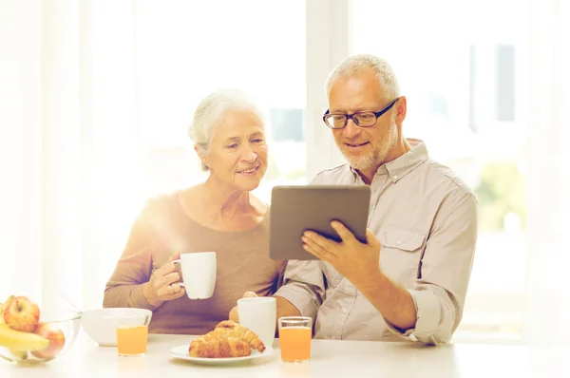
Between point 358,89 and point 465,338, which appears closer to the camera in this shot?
point 358,89

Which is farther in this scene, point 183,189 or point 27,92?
point 27,92

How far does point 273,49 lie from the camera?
3188 millimetres

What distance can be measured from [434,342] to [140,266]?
1030 mm

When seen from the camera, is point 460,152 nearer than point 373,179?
No

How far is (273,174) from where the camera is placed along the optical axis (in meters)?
3.18

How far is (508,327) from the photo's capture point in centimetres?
292

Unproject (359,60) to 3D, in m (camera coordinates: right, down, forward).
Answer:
(0.23, -0.39, 2.34)

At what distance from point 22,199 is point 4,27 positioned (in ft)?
2.37

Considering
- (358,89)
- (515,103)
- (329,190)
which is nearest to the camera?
(329,190)

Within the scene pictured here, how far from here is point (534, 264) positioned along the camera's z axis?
108 inches

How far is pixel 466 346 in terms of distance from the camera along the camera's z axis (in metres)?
1.88

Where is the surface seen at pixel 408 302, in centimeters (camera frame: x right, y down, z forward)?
(31, 29, 195)

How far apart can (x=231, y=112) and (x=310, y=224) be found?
82 cm

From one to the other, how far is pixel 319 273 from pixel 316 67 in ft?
3.39

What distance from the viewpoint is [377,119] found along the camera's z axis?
2.30 m

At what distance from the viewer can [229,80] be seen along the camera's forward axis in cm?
320

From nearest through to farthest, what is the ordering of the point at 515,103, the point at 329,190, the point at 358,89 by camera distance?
the point at 329,190 < the point at 358,89 < the point at 515,103

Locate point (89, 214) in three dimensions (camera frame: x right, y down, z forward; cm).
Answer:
(-80, 10, 317)

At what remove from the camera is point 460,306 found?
211 cm

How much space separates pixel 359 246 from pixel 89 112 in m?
1.77

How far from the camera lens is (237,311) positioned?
1922 mm

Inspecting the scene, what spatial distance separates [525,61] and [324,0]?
830mm
